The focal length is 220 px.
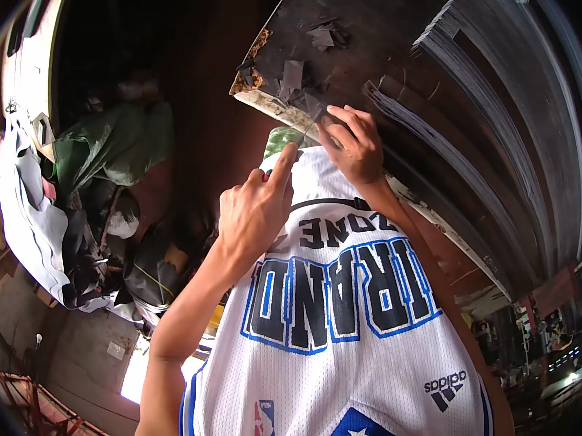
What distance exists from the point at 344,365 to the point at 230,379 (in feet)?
0.319

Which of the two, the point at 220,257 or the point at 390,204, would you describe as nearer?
the point at 220,257

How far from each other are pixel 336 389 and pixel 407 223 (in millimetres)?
275

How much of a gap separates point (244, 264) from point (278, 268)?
41 millimetres

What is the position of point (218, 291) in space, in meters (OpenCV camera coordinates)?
(-0.088, 0.088, 0.251)

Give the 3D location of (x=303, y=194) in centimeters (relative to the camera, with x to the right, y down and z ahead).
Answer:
(2.2, -4.2, 39.5)

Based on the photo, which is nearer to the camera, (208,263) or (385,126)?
(208,263)

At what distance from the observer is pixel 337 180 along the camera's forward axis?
1.332ft

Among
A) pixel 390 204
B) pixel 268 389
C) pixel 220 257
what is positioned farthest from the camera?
pixel 390 204

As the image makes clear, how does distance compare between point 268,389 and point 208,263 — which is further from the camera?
point 208,263

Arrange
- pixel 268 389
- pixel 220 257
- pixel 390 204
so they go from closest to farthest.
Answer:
pixel 268 389 → pixel 220 257 → pixel 390 204

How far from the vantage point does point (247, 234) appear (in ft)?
0.789

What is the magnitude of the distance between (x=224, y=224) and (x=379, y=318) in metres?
0.193

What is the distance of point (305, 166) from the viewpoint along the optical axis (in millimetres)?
453

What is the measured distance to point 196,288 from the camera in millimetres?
250

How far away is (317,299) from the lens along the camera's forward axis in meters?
0.214

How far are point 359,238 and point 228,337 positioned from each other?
0.177 meters

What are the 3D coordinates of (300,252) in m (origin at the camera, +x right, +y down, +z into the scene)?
(0.012, 0.040, 0.258)

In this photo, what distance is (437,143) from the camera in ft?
1.023

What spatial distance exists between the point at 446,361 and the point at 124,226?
2324 mm

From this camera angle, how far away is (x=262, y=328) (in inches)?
7.01

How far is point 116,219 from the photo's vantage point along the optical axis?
1625 millimetres

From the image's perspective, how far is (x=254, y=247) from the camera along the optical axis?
9.68 inches
